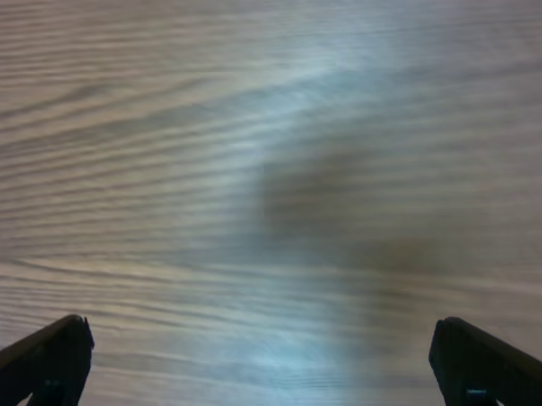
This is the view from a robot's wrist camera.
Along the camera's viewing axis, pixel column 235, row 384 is 26 centimetres out.
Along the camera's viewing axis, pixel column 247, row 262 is 24 centimetres out.
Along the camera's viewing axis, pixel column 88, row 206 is 25 centimetres out.
